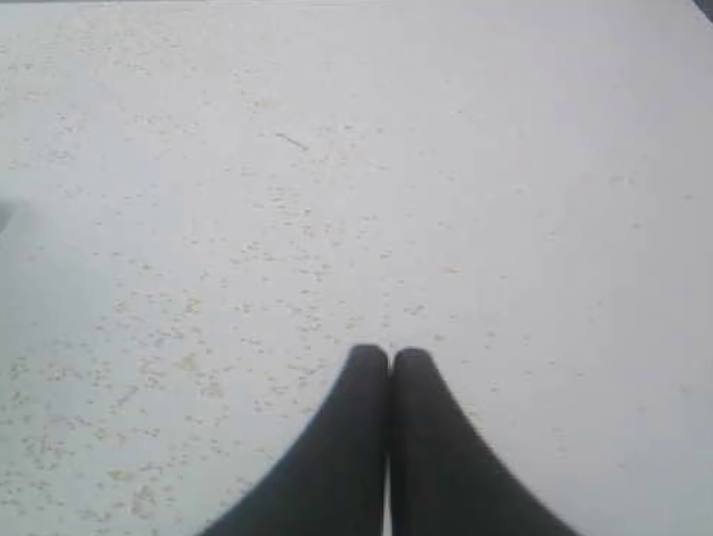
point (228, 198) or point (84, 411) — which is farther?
point (228, 198)

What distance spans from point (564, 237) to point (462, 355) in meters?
0.108

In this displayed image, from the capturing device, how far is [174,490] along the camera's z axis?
0.288 meters

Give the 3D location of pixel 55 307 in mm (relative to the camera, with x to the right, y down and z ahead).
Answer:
(-150, 19, 370)

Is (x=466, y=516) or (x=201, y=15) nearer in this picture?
(x=466, y=516)

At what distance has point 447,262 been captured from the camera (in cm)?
38.2

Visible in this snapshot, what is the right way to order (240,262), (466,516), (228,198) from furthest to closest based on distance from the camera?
(228,198) → (240,262) → (466,516)

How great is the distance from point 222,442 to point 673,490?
0.580 feet

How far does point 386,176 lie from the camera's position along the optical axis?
0.448m

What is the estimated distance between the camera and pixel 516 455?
290 millimetres

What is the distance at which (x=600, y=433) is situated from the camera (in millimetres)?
295

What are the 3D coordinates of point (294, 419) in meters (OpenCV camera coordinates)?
(-0.026, 0.063, 0.310)

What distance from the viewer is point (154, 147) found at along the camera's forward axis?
487mm

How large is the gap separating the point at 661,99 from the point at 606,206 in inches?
5.97

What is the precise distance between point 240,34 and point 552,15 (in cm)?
28.6

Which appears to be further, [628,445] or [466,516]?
[628,445]

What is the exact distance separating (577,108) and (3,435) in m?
0.405

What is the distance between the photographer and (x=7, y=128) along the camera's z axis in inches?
20.24

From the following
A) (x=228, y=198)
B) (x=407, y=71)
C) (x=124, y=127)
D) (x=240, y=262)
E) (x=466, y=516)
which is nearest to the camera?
(x=466, y=516)

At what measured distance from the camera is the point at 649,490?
0.905 ft

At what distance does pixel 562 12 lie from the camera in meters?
0.646

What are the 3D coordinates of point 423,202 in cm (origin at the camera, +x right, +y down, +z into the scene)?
(4.0, -3.9, 42.5)

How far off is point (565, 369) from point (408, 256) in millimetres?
106
